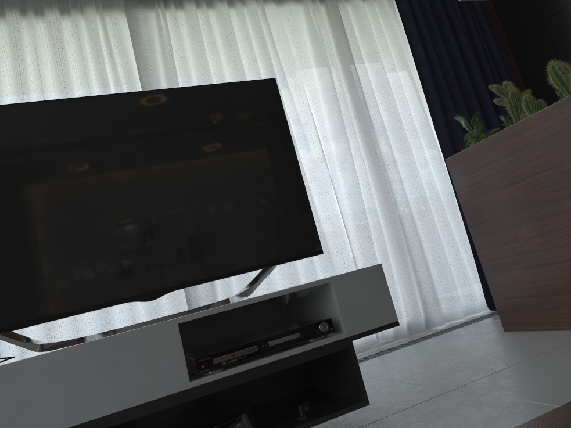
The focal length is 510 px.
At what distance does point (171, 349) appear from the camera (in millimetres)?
1442

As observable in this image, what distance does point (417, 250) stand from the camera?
355 centimetres

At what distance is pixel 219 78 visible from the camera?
11.0 ft

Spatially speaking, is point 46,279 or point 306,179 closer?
point 46,279

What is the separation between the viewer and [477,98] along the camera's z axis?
13.2ft

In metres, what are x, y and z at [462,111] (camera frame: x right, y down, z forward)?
(1.36, -0.79, 3.89)

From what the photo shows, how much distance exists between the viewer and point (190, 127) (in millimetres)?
1811

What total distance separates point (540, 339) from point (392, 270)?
47.0 inches

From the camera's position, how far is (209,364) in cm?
147

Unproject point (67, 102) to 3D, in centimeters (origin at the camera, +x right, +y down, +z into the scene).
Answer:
(-73, -37, 169)

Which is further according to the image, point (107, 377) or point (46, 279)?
point (46, 279)

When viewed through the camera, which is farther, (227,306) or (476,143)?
(476,143)

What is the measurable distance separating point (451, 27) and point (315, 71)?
1.33m

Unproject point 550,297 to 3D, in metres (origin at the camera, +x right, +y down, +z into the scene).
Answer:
(1.23, 0.38, 2.43)

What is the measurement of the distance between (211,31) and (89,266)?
2.27 metres

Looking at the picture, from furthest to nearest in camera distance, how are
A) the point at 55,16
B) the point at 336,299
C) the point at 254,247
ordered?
the point at 55,16 > the point at 254,247 > the point at 336,299

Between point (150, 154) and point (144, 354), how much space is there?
0.67 m

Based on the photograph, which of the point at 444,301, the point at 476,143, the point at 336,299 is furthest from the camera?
the point at 444,301

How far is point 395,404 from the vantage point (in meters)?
1.96

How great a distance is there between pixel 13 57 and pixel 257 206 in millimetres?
2075

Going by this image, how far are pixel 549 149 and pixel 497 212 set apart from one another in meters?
0.47

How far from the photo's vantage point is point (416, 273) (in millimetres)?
3536

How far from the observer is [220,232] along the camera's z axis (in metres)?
1.77
